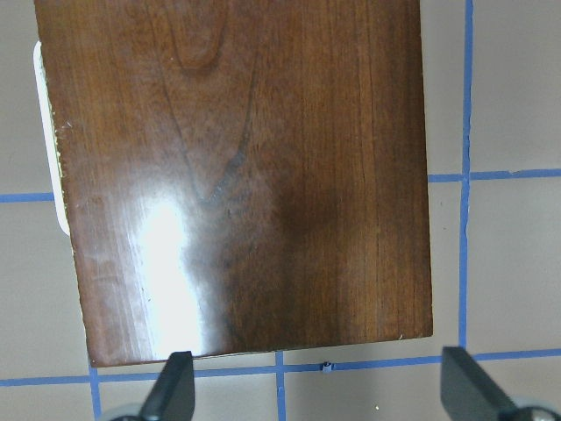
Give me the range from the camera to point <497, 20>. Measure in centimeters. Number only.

48.3

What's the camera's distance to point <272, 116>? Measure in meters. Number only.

0.287

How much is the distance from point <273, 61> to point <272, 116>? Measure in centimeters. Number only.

3.7

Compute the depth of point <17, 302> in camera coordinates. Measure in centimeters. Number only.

51.2

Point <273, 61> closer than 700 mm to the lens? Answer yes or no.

Yes.

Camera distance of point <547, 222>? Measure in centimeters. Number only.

51.9

